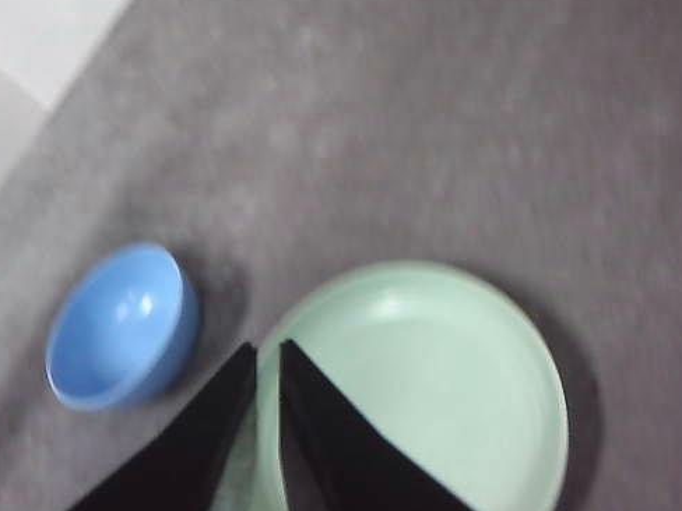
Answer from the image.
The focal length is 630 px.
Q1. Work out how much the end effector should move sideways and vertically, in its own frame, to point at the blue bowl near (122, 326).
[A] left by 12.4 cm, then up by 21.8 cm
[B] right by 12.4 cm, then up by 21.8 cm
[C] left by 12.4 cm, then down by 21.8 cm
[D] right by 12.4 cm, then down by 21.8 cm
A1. C

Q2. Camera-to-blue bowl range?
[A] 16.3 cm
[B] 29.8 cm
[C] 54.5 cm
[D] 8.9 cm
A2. C

